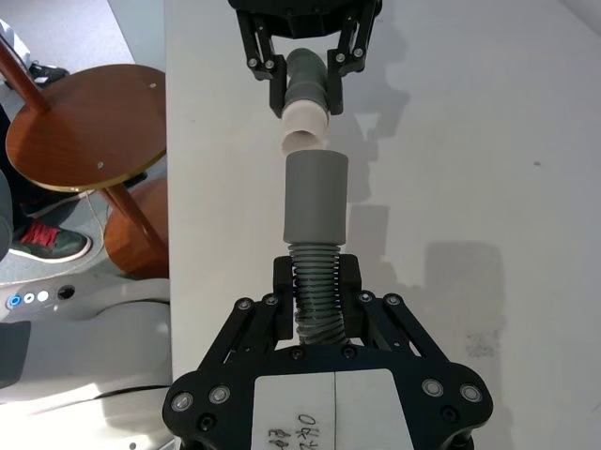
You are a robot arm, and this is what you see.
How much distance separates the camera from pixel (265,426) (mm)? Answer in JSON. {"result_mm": 94}
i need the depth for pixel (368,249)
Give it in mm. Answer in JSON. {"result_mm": 267}
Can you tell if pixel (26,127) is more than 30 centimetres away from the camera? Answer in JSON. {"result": true}
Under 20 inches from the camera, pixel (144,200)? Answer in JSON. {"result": false}
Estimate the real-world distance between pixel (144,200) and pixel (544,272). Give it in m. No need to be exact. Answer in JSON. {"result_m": 0.90}
